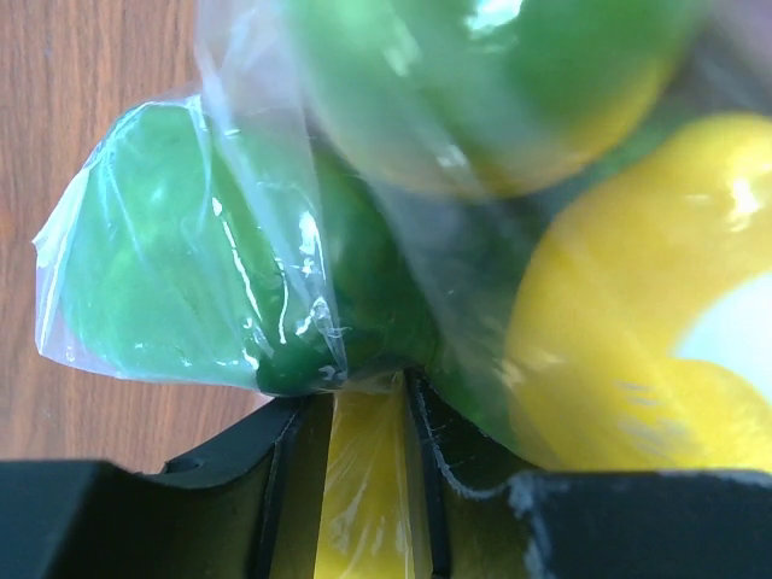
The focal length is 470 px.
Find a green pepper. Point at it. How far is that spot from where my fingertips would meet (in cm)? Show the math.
Where the fingertips would meet: at (367, 371), depth ≈ 14.8 cm
Green pepper: at (267, 280), depth ≈ 10.7 cm
Forward = object depth - fingertip depth = 10.7 - 14.8 = -4.1 cm
Right of the fingertips ≈ -2.1 cm
Down from the fingertips ≈ -2.7 cm
Distance = √(forward² + right² + down²) = √((-4.1)² + (-2.1)² + (-2.7)²) = 5.3 cm
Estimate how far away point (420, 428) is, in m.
0.091
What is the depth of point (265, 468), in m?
0.070
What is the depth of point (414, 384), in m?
0.120
